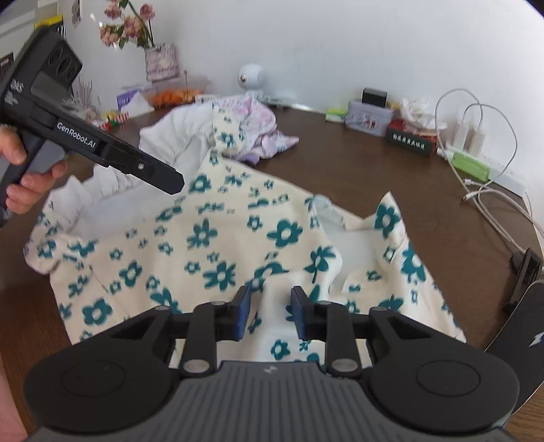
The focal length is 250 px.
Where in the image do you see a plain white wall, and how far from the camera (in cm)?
(340, 40), 48.7 cm

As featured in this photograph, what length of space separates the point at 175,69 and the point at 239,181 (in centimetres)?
87.3

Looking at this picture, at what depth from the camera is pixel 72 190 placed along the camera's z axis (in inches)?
12.07

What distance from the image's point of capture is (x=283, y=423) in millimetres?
38

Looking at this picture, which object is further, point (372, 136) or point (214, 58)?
point (214, 58)

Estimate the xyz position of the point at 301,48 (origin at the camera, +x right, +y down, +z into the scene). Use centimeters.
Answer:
(8.0, -49.3, 55.9)

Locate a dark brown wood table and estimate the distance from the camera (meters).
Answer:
[357,190], 0.331 meters

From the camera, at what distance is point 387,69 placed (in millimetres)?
465

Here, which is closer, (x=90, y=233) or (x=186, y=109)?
(x=90, y=233)

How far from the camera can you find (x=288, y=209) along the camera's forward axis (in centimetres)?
25.3

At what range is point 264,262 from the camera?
8.24 inches

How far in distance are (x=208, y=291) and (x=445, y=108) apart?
23.53 inches

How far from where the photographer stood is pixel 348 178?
0.36 meters

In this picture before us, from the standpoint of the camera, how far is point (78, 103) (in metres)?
1.66

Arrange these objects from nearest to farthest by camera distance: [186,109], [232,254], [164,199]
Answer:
[232,254] < [164,199] < [186,109]

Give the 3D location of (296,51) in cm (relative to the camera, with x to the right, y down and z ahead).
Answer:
(6.8, -49.2, 57.0)

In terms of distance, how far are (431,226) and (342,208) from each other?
12.0 centimetres

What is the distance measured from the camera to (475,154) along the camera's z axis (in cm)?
39.2

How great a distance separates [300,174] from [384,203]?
0.578 ft
